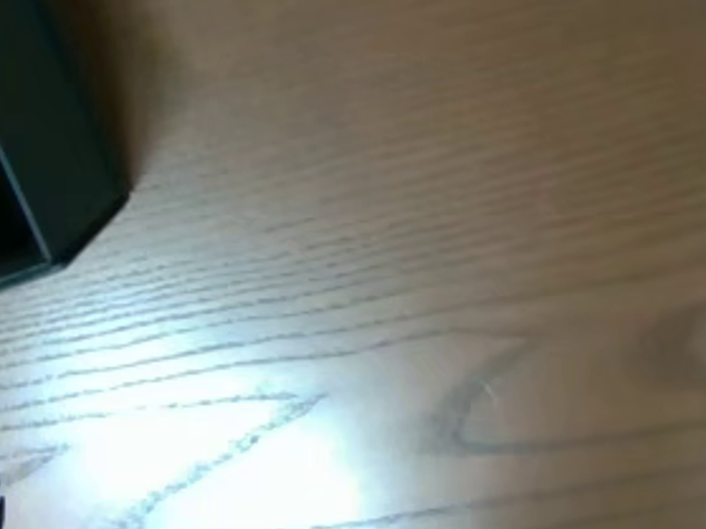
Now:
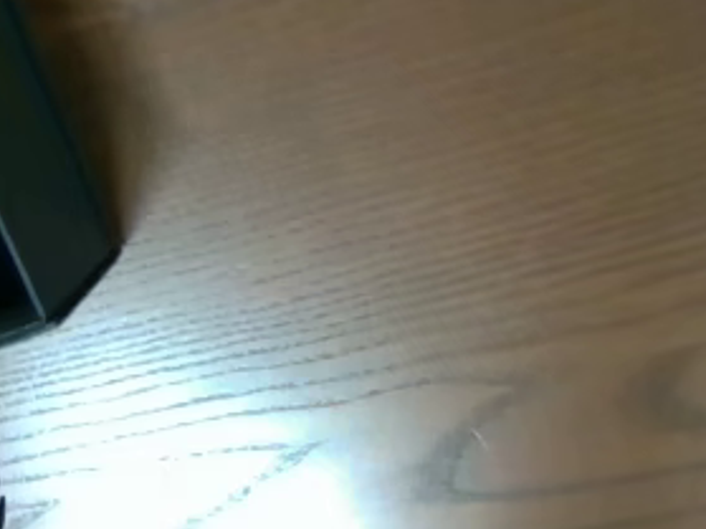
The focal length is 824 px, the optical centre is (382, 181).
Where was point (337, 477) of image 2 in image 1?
[345, 427]
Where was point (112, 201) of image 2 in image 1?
[120, 146]
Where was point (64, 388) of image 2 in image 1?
[72, 334]
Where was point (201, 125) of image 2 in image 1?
[210, 69]
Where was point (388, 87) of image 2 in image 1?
[402, 32]
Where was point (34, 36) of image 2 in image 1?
out of view
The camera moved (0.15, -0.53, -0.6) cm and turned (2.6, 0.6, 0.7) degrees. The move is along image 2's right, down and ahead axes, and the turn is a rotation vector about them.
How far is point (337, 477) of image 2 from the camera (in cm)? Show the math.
Same point in image 1: (345, 427)
Lens distortion: small
Without the rotation = (345, 427) rotated by (-2.6, -0.6, -0.7) degrees = (339, 469)
Shift in y = 469 - 477 = -8 px, too small to triangulate
Depth by eye ≈ 33.8 cm
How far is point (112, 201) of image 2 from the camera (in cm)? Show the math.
Same point in image 1: (120, 146)
Lens distortion: small
Without the rotation = (120, 146) rotated by (-2.6, -0.6, -0.7) degrees = (111, 187)
Shift in y = 187 - 201 = -14 px
Pixels from centre = 187 - 181 = 6 px
Depth = (focal length × move down - pixels from centre × move ahead) / shift = (824 × (-0.53) - 6 × (-0.6)) / (-14) = (-436.72 - (-3.6)) / (-14) = -433.12 / (-14) = 30.9 cm
